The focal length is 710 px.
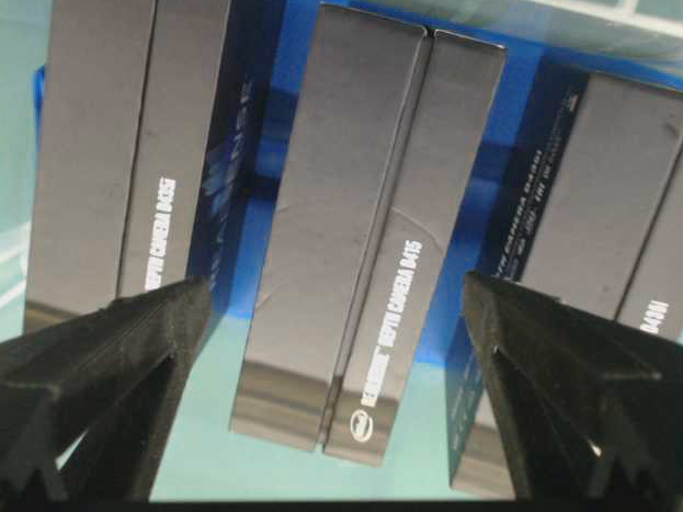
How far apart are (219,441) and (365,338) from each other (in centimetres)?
17.2

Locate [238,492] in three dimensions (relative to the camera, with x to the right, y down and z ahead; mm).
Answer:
(-55, 127, 380)

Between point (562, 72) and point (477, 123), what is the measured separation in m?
0.049

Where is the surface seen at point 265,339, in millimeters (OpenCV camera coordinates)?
(-25, 27, 233)

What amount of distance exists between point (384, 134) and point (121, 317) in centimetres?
11.0

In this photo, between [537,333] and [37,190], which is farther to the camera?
[37,190]

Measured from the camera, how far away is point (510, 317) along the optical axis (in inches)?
5.07

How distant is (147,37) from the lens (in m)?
0.208

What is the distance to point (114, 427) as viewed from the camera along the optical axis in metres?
0.124

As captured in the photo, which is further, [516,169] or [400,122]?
[516,169]

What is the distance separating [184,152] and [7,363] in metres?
0.127

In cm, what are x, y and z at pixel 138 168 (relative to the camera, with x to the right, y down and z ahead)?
(-6.2, -2.7, 22.0)

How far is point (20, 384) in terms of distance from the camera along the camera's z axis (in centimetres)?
9.2

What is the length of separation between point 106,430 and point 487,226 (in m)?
0.212

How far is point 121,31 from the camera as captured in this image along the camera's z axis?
20.8 centimetres

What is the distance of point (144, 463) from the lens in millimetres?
125

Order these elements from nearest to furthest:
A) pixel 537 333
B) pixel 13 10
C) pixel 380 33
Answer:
1. pixel 537 333
2. pixel 380 33
3. pixel 13 10

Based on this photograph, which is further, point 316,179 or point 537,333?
point 316,179

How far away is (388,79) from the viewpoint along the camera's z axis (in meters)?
0.201

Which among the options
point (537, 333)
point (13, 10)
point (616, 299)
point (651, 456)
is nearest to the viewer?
point (651, 456)

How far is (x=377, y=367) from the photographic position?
0.761 ft

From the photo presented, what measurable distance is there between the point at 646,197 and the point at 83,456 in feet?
0.544

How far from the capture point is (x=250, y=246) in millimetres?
319
